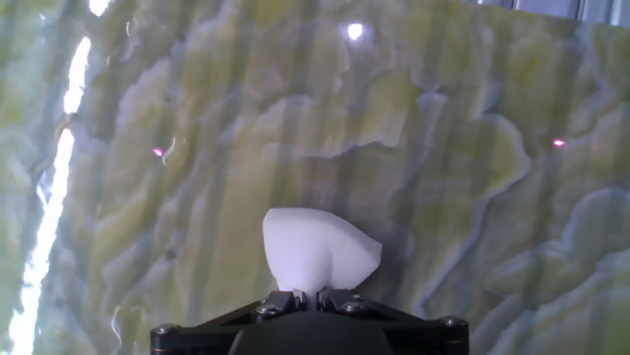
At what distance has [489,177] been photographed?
0.259 m

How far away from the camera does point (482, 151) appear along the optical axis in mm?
260

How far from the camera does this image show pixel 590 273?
9.95 inches

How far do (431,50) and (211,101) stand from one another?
13.7 centimetres

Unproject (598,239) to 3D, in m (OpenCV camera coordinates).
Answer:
(0.159, 0.037, 0.253)

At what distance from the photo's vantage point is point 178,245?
0.275 meters

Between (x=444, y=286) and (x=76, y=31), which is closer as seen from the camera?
(x=444, y=286)

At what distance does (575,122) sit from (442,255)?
108 millimetres

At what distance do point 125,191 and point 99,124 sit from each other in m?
0.046

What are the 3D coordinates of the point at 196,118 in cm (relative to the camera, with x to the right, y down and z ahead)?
(-7.6, -3.4, 27.7)

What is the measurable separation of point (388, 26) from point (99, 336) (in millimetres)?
260

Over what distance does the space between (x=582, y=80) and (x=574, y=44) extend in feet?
0.069

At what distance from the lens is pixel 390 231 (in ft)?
0.866

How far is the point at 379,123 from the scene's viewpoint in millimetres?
266

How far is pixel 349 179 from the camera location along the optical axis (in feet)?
0.876

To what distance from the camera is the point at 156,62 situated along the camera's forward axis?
0.918 feet

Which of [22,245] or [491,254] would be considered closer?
[491,254]

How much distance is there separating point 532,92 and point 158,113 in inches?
8.84

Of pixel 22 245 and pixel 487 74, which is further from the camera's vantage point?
pixel 22 245

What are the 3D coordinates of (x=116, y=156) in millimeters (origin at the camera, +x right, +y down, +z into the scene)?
(-126, -11, 280)

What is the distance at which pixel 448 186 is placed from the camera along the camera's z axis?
261 millimetres
